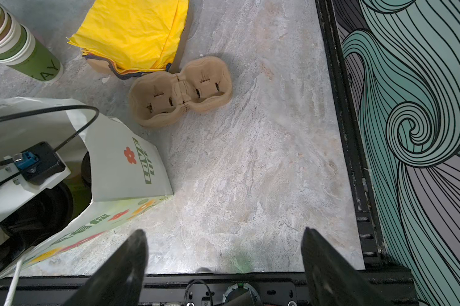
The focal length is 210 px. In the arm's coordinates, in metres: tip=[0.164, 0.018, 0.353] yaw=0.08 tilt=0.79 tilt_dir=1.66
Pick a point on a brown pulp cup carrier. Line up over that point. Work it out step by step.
Brown pulp cup carrier: at (164, 93)
Going straight down, the gripper lands at: (222, 208)
Offset right in the image ≈ -0.132 m
Offset up in the image ≈ 0.228 m
Image right, in the arm's axes = (cos(yaw), sin(yaw)) = (cos(0.08), sin(0.08)) = (0.997, 0.080)
Image up, in the arm's axes = (-sin(yaw), cos(yaw)) = (-0.080, 0.997)
Move = offset right × image right + offset up × image up = -0.132 × (0.997, 0.080) + 0.228 × (-0.080, 0.997) = (-0.150, 0.217) m
New position = tip + move = (0.164, 0.018) + (-0.150, 0.217) = (0.014, 0.235) m
Length of the move = √((-0.150)² + 0.217²) = 0.264 m
Lined up to begin with (within 0.02 m)? 0.264 ≥ 0.02, so no
